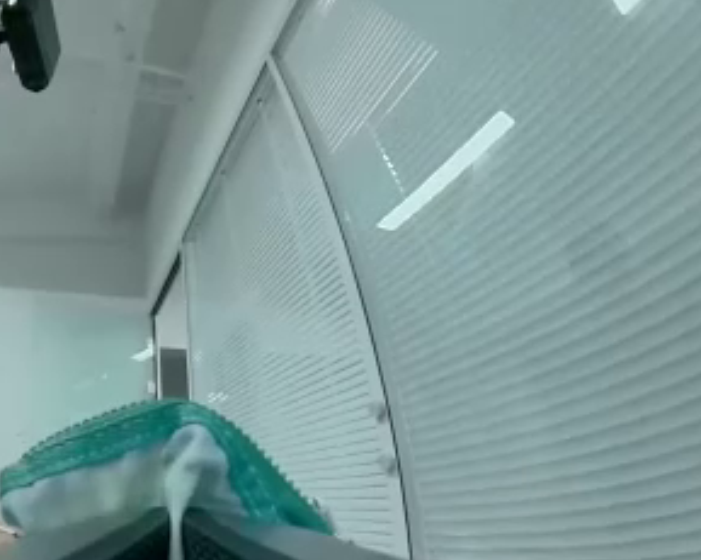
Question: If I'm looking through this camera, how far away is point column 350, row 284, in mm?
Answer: The depth is 826 mm.

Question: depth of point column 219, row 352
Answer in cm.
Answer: Close to 135.3 cm.

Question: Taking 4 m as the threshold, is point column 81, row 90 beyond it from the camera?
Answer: No.

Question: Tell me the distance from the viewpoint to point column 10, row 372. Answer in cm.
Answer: Its depth is about 154.5 cm.

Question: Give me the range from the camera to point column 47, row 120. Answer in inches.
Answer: The camera is 71.2 in from point column 47, row 120.

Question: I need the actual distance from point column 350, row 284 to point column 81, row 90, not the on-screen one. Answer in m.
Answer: ~2.252 m

